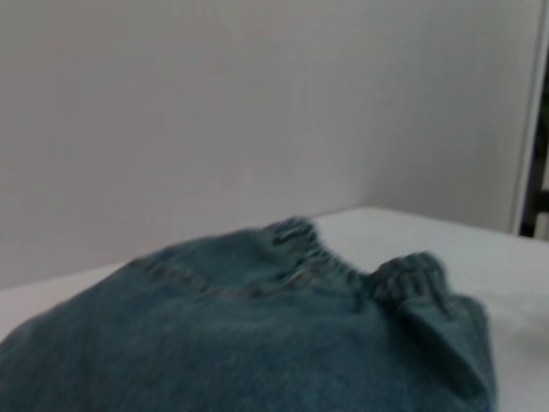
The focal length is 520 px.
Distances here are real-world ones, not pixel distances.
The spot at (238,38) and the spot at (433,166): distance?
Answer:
roughly 50.1 centimetres
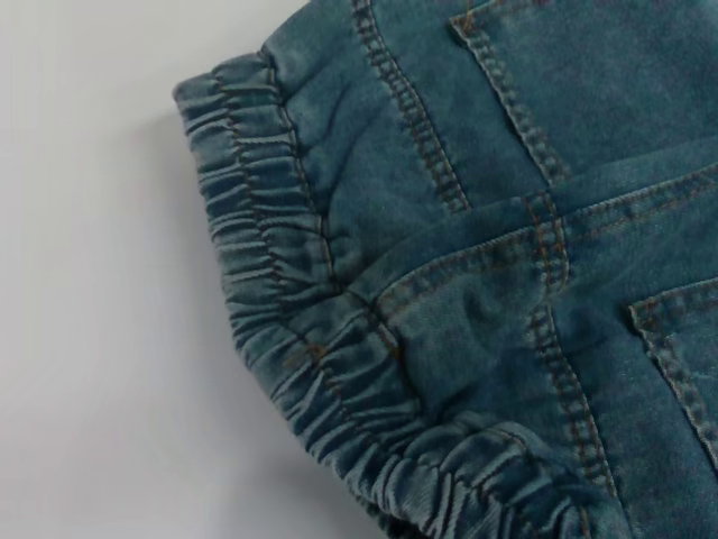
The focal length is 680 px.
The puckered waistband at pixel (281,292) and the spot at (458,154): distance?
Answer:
roughly 9.4 centimetres
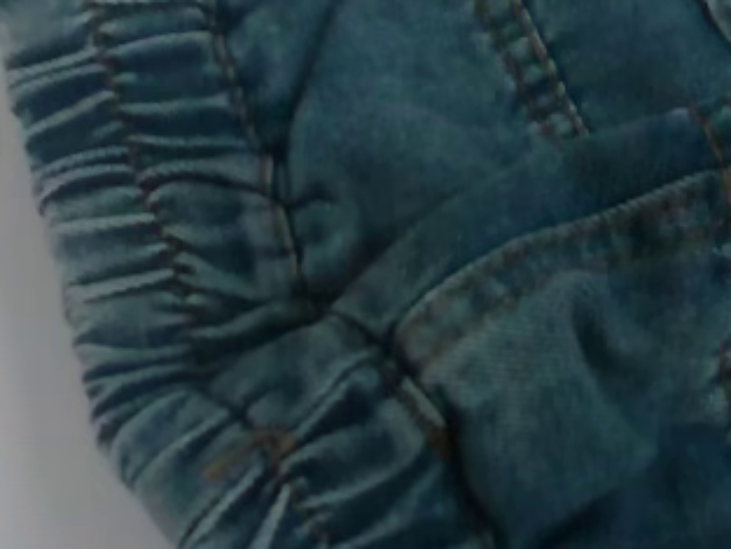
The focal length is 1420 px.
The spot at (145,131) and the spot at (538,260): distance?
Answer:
roughly 7.7 centimetres
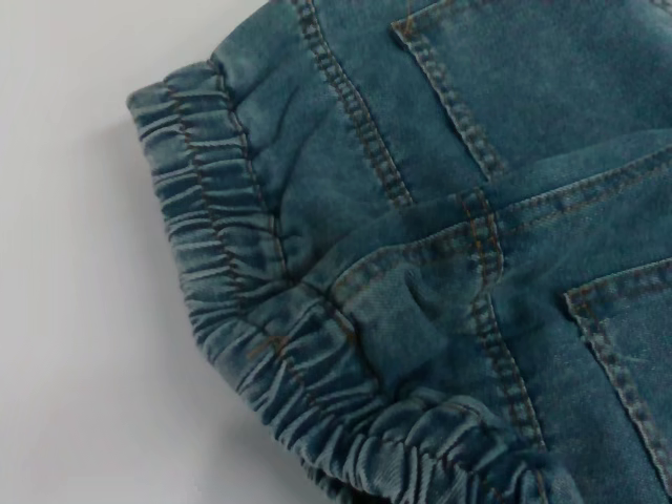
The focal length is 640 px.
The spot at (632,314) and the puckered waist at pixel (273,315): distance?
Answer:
roughly 14.3 centimetres
